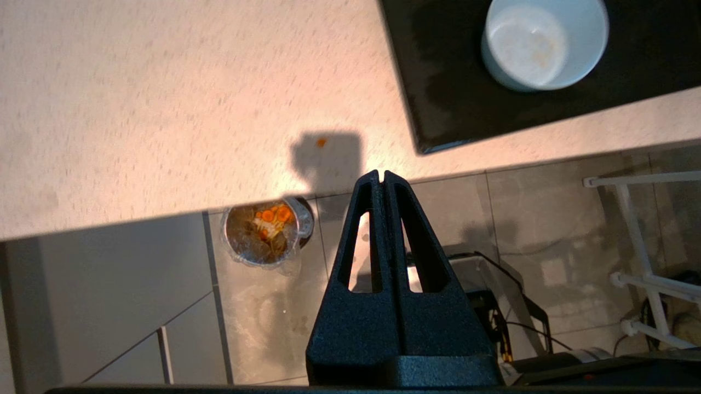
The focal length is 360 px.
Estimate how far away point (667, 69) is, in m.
0.399
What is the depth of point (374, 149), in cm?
40.2
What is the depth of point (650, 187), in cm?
127.8
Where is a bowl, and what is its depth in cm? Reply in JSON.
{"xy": [546, 34], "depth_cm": 39.7}
